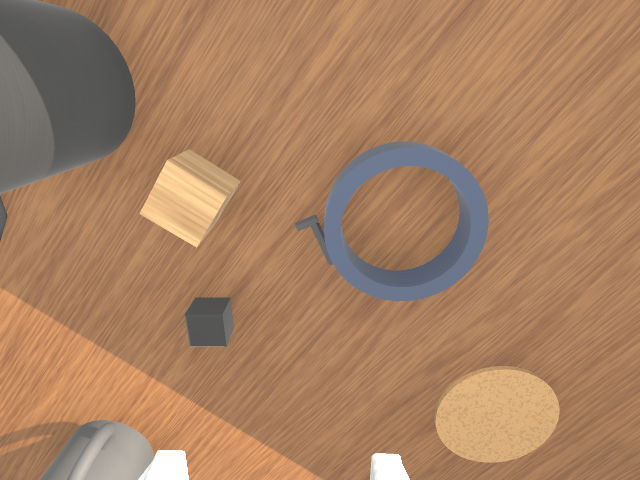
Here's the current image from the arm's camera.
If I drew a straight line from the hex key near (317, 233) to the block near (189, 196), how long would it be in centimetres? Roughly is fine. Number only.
8
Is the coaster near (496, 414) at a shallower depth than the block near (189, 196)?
No
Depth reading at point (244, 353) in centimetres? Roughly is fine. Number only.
31
